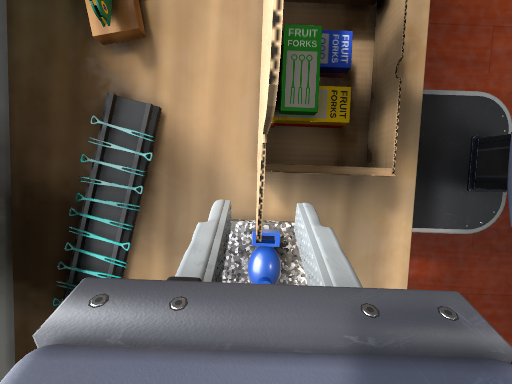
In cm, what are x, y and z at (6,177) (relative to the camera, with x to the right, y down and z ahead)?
(-36.2, -2.1, 37.0)

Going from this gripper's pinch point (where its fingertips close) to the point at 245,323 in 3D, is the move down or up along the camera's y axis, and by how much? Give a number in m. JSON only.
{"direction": "down", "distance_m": 0.017}

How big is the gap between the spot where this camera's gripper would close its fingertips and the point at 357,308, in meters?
0.099

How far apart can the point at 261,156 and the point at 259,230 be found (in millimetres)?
50

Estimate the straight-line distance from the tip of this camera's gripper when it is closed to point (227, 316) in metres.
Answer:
0.101

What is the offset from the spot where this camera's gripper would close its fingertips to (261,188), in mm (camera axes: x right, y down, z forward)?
(-1, -17, -8)

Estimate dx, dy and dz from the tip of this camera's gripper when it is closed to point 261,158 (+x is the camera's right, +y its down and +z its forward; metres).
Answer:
(-0.001, -0.034, -0.016)

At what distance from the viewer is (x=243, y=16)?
0.347 metres

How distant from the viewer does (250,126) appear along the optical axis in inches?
14.04

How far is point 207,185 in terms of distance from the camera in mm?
362

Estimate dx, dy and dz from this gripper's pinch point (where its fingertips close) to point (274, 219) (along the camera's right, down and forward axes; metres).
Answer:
(0.022, 0.025, 0.202)

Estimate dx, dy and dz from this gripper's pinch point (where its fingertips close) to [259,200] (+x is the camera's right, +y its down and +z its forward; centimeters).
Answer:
(-0.2, -1.0, -0.5)

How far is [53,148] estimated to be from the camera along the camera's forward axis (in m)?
0.357

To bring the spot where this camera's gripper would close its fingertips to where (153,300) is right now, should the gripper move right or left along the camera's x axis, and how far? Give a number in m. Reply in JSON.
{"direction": "left", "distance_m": 0.032}

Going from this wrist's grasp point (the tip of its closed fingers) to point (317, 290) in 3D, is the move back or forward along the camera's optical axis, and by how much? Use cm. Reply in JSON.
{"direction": "back", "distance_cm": 9.0}

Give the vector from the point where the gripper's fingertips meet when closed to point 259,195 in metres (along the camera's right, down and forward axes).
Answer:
(-0.002, -0.013, -0.006)

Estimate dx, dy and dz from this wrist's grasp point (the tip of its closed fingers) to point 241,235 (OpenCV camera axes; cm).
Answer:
(-2.5, 4.5, 18.7)

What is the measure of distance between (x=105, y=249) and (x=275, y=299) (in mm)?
363

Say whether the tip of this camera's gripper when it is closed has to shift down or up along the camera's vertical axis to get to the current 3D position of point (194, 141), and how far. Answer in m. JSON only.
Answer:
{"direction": "up", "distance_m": 0.086}
